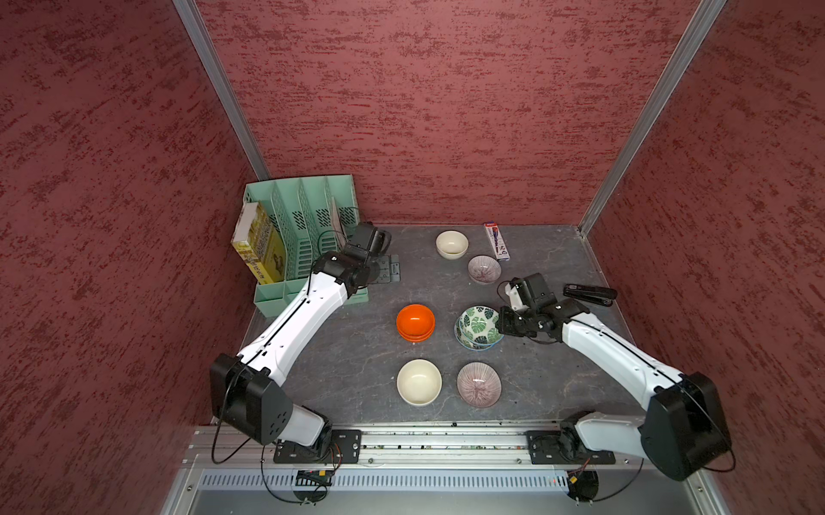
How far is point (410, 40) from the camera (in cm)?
76.7
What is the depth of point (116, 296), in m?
0.57
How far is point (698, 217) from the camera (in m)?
0.76
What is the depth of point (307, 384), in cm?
85.1
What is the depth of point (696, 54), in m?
0.77
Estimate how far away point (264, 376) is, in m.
0.41
